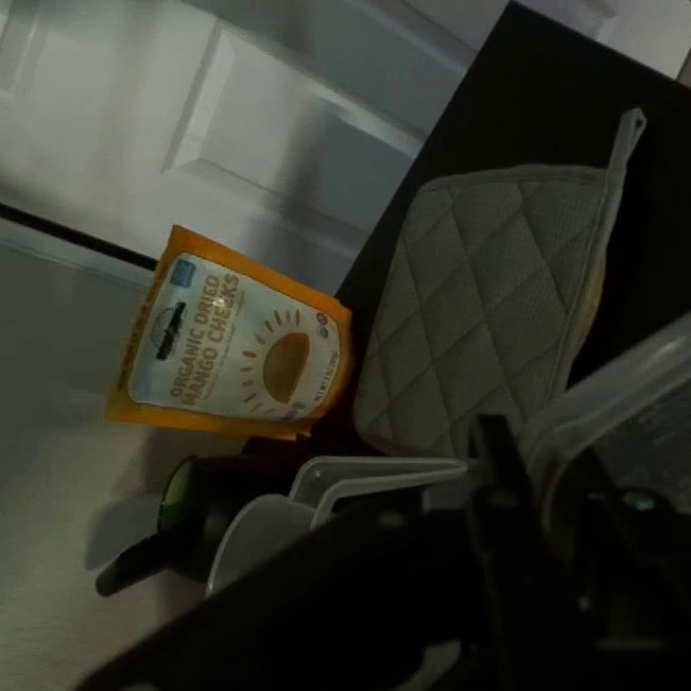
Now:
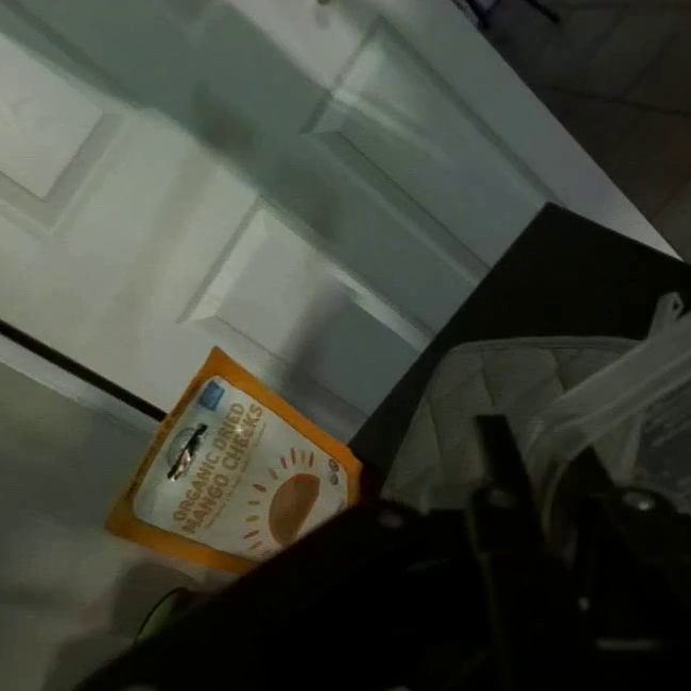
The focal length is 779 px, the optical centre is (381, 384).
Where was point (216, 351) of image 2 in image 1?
[177, 228]
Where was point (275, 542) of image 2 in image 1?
[275, 401]
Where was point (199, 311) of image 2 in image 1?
[181, 156]
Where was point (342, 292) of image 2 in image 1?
[326, 110]
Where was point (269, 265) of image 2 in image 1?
[244, 93]
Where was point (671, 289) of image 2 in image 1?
[637, 103]
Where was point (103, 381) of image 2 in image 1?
[99, 243]
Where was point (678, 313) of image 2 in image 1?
[639, 133]
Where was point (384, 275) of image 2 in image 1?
[369, 83]
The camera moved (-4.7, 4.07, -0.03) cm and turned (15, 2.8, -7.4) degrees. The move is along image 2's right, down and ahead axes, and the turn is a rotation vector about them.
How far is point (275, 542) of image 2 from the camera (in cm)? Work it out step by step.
Match in image 1: (275, 401)
Lens distortion: small
Without the rotation = (275, 401) rotated by (-15, -2.8, 7.4) degrees = (216, 594)
Parallax in x = 216 - 275 = -59 px
Pixels from centre = 216 - 381 = -165 px
Depth = (focal length × move right - pixels from centre × move ahead) / parallax = (779 × (-4.7) - (-165) × (-0.03)) / (-59) = (-3661.3 - 4.95) / (-59) = -3666.25 / (-59) = 62.1 cm
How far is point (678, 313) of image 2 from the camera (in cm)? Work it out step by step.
Match in image 1: (639, 133)
Lens distortion: small
Without the rotation = (639, 133) rotated by (-15, -2.8, 7.4) degrees = (603, 377)
Parallax in x = 603 - 678 = -75 px
Pixels from centre = 603 - 381 = 222 px
Depth = (focal length × move right - pixels from centre × move ahead) / parallax = (779 × (-4.7) - 222 × (-0.03)) / (-75) = (-3661.3 - (-6.66)) / (-75) = -3654.64 / (-75) = 48.7 cm
